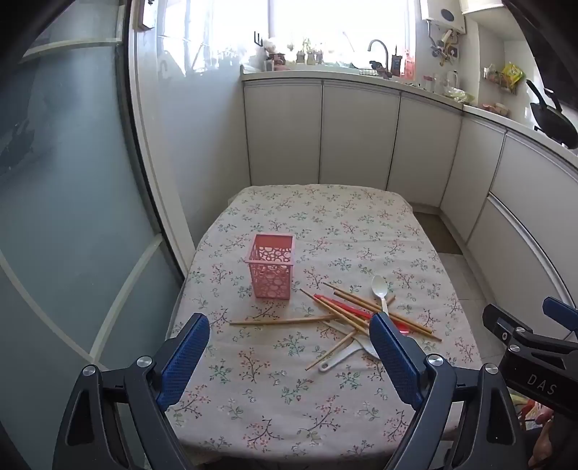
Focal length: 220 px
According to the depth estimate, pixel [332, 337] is 357 mm from the camera.
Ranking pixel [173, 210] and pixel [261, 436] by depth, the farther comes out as pixel [173, 210].
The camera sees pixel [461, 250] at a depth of 995 mm.
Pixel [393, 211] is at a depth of 658 mm.
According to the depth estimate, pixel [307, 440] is 227 mm from the camera.
